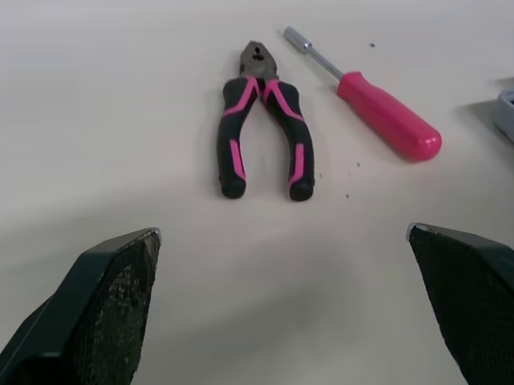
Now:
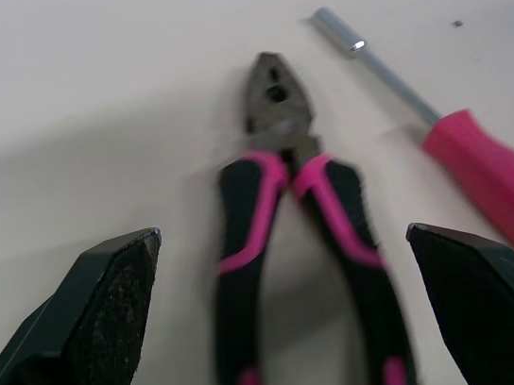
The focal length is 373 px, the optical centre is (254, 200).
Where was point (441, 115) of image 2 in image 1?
[345, 73]
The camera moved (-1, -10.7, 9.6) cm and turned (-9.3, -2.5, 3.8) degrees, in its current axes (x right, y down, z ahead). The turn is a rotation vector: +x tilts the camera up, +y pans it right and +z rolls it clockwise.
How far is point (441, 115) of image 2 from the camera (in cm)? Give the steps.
In image 1: (345, 73)
Lens distortion: small
With the camera's turn undone = (345, 73) rotated by (9.3, 2.5, -3.8) degrees = (358, -8)
Disparity in y = -8 − 115 = -123 px
Pixels from centre = -8 − 200 = -208 px
Depth = (focal length × move down − pixels from centre × move ahead) / disparity = (373 × (-10.7) − (-208) × 9.6) / (-123) = (-3991.1 − (-1996.8)) / (-123) = -1994.3 / (-123) = 16.2 cm
